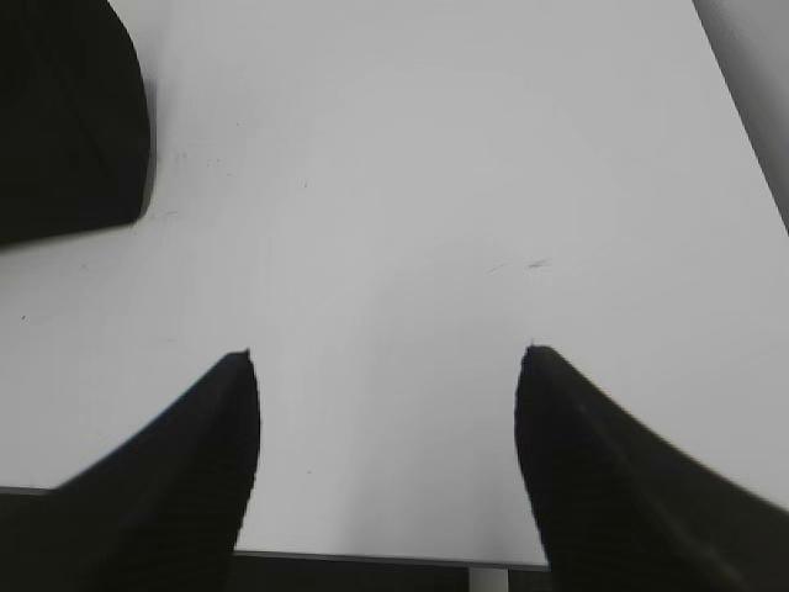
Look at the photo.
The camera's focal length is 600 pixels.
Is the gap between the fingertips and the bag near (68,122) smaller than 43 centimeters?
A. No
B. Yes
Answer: B
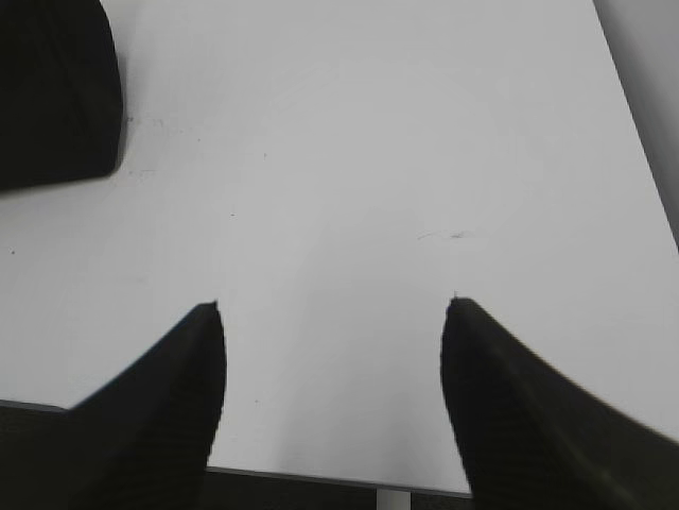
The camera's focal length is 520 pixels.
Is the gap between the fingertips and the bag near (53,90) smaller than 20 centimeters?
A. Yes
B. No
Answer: B
